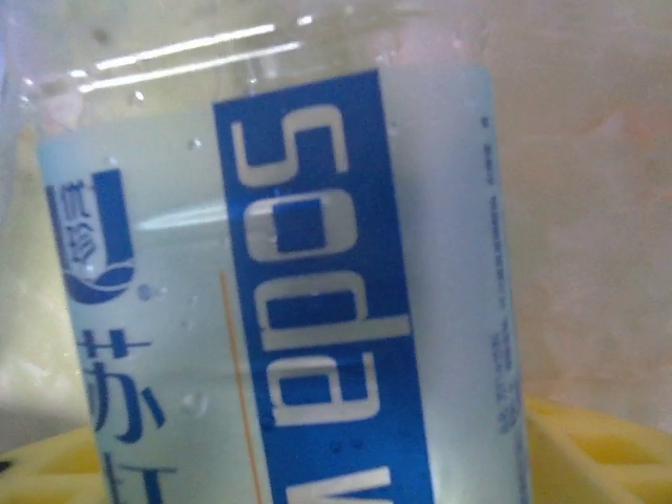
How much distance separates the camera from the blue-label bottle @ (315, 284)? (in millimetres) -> 51 millimetres
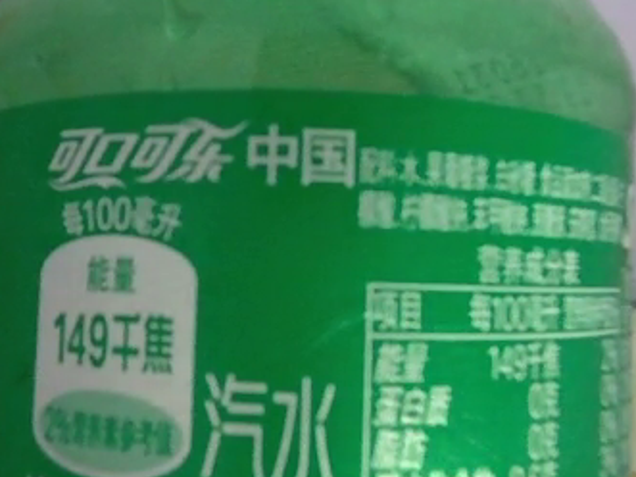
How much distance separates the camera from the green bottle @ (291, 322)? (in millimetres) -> 55 millimetres
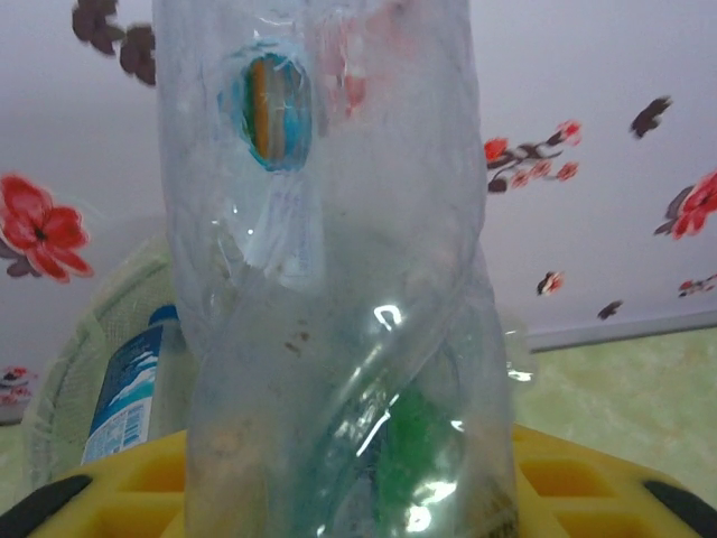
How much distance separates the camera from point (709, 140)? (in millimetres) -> 467 millimetres
